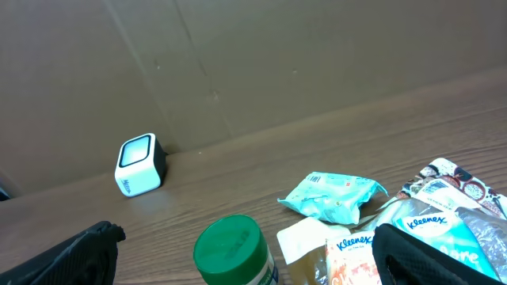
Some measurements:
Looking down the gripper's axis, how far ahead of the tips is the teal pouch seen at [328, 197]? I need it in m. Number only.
0.19
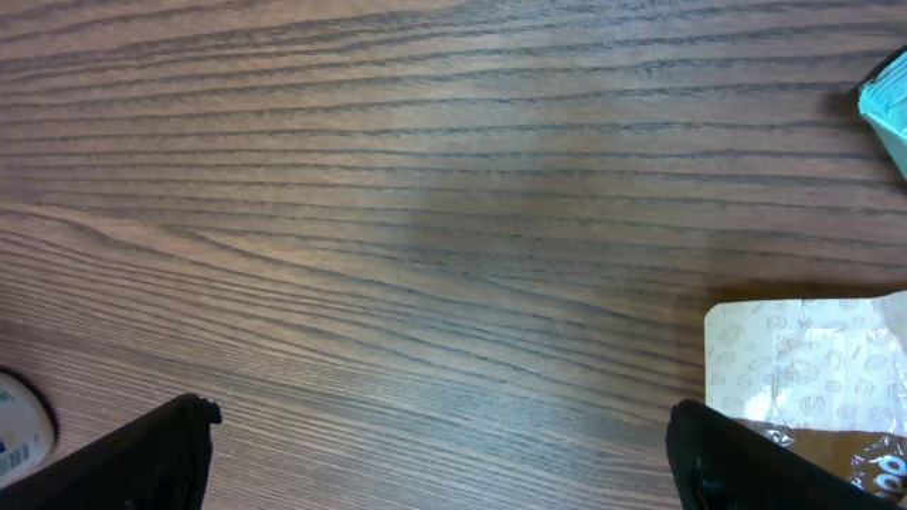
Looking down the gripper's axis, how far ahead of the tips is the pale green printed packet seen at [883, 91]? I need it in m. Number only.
0.07
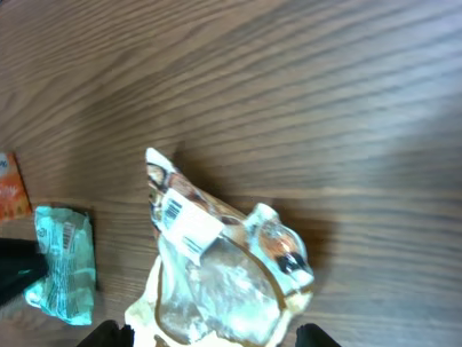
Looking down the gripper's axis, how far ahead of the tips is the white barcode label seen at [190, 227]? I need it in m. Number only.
0.17
